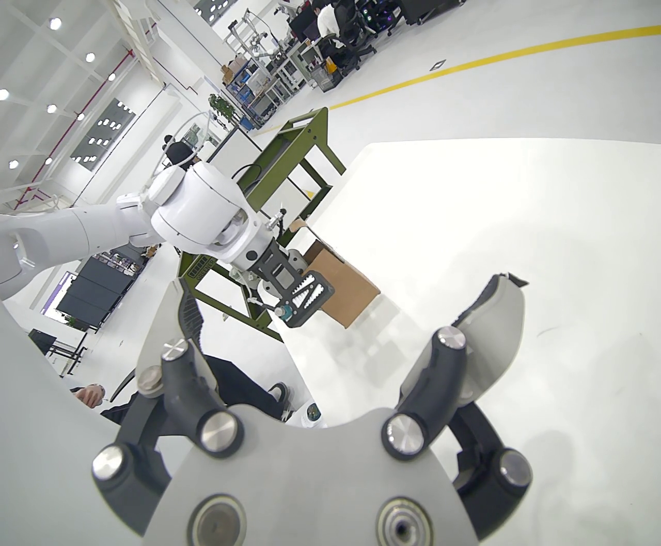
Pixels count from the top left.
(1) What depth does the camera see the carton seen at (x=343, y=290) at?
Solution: 0.37 m
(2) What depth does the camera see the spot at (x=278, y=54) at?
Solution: 4.69 m
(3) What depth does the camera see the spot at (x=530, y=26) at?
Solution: 1.53 m
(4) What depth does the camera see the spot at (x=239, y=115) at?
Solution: 5.35 m
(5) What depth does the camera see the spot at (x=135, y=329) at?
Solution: 3.14 m
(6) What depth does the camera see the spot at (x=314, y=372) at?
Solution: 0.48 m
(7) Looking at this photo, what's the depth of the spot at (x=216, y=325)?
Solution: 2.24 m
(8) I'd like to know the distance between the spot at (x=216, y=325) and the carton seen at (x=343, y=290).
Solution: 2.17 m
